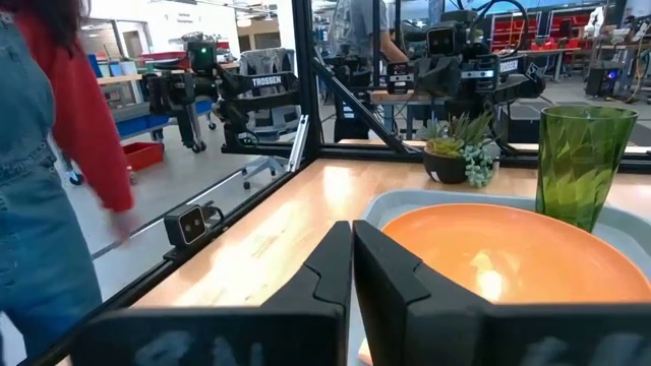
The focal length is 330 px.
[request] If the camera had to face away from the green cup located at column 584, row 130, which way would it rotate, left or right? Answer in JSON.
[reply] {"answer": "left"}
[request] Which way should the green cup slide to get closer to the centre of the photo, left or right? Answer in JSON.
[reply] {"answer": "left"}
